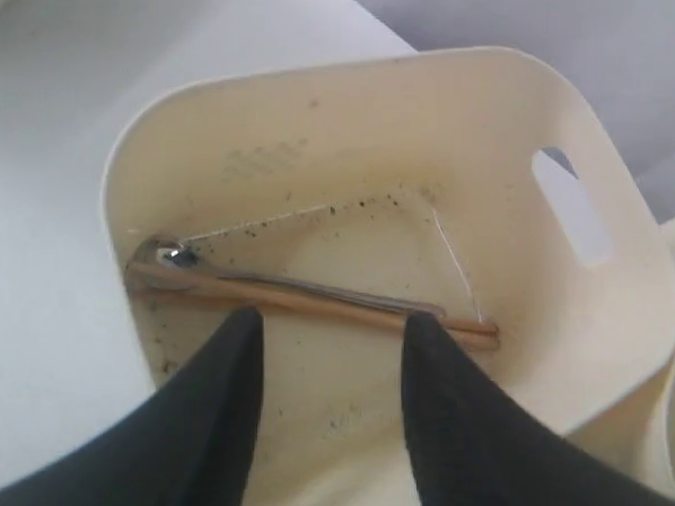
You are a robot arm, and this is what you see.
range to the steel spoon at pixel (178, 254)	34.3cm
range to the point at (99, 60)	39.8cm
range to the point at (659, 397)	27.4cm
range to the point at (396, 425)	35.6cm
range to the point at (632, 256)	30.2cm
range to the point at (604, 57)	46.4cm
